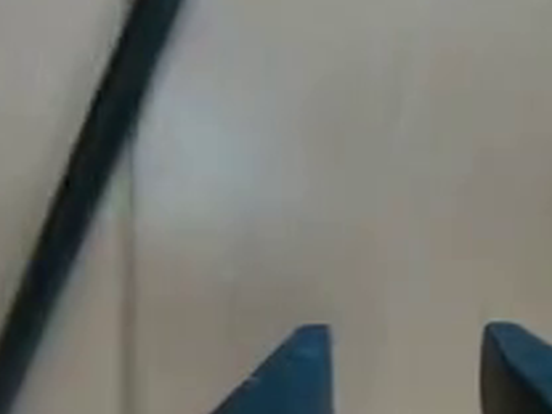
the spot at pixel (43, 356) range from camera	13.6 cm
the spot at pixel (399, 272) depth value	13.0 cm
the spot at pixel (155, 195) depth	13.2 cm
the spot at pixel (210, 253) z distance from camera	13.2 cm
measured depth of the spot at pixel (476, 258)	12.9 cm
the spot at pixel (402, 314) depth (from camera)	13.0 cm
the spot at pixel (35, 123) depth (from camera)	13.3 cm
